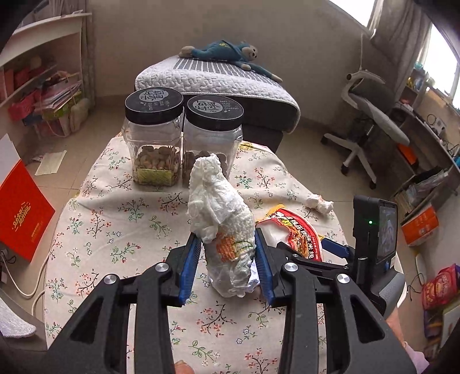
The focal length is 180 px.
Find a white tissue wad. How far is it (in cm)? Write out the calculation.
Position in the image: (221, 218)
Edge pixels: (197, 236), (252, 215)
Size in the image = sqrt((252 - 197)^2 + (236 - 215)^2) = 59 px
Real size ≈ 3.5 cm
Distance from the camera = focal length * real size / size in the image = 180 * 3.5 / 59 = 10.7 cm
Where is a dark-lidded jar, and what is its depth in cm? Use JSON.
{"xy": [154, 110], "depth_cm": 20.6}
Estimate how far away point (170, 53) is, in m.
0.796
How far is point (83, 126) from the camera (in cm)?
78.4
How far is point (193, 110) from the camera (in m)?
0.238
